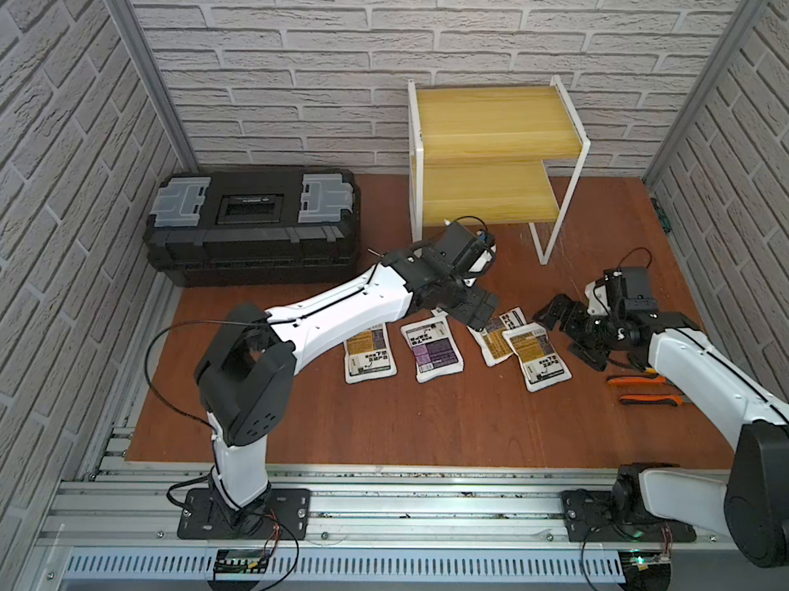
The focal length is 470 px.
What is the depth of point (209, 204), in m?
0.943
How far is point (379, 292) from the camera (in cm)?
56.9
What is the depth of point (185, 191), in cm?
95.7
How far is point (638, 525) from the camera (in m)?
0.693
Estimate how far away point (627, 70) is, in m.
1.030
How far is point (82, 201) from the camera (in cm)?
81.9
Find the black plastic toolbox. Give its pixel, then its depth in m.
(204, 227), 0.904 m
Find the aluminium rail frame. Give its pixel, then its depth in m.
(483, 519), 0.765 m
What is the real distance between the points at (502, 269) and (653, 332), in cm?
46.6
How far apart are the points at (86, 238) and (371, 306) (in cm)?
58.7
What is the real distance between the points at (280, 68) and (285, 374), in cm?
76.7
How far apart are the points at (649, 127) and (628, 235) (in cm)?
26.6
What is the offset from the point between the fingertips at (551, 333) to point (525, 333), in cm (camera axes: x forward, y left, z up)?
4.8, 3.8, -1.1
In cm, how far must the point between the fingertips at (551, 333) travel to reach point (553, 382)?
9.4
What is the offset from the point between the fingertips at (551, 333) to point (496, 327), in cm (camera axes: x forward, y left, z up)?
6.6, 9.0, -0.3
